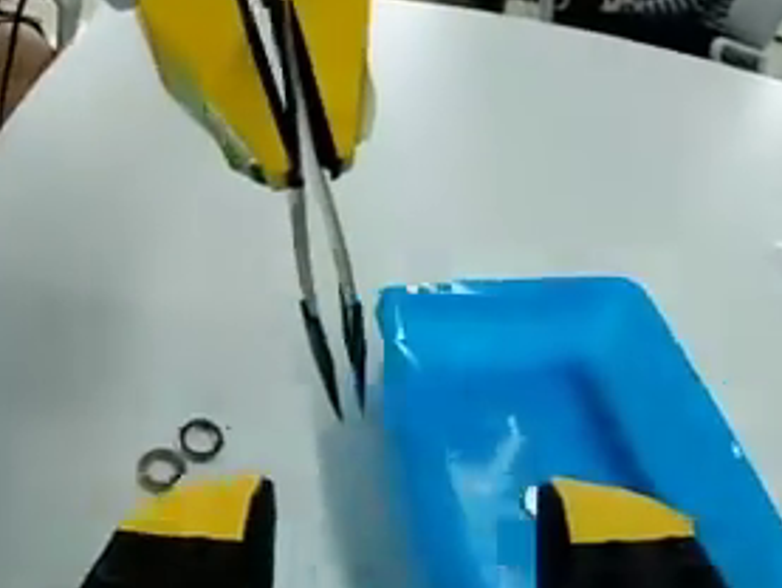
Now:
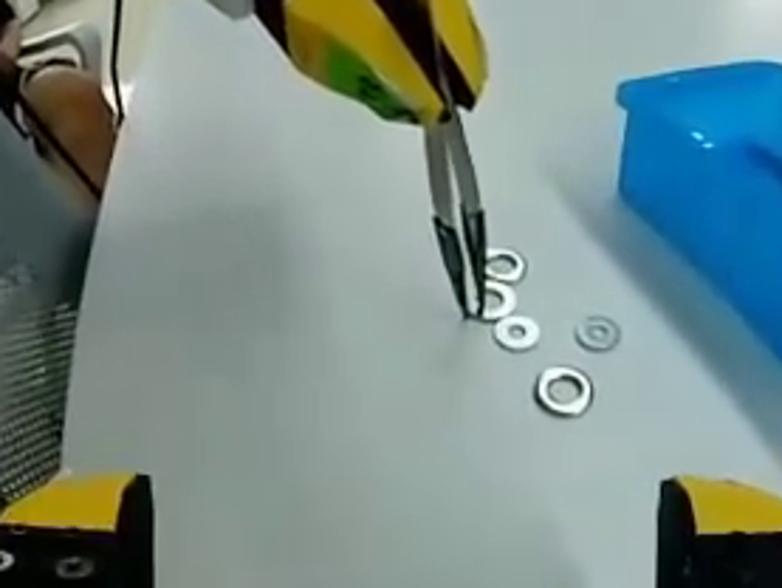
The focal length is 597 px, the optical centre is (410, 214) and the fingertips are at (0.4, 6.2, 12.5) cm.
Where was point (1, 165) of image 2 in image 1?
out of view
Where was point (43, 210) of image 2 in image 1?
out of view
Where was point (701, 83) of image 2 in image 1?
[516, 297]
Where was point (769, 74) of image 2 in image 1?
[614, 293]
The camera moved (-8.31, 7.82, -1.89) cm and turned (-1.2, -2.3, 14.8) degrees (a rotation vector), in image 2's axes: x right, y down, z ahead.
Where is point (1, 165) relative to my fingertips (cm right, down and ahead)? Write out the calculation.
Match in image 1: out of view, so can't triangulate
Depth: about 22.9 cm
Right of the camera: about -18.9 cm
Down from the camera: about -2.3 cm
From the fingertips = (right, down, depth) - fingertips = (-18.9, -2.3, 22.9) - (0.4, 6.2, 12.5) = (-19.3, -8.5, 10.4) cm
Between the fingers? no
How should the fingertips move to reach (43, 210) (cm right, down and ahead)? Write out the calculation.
Match in image 1: out of view, so can't triangulate
Depth: about 24.9 cm
Right of the camera: about -17.6 cm
Down from the camera: about -0.2 cm
From the fingertips = (right, down, depth) - fingertips = (-17.6, -0.2, 24.9) - (0.4, 6.2, 12.5) = (-18.0, -6.4, 12.4) cm
Between the fingers? no
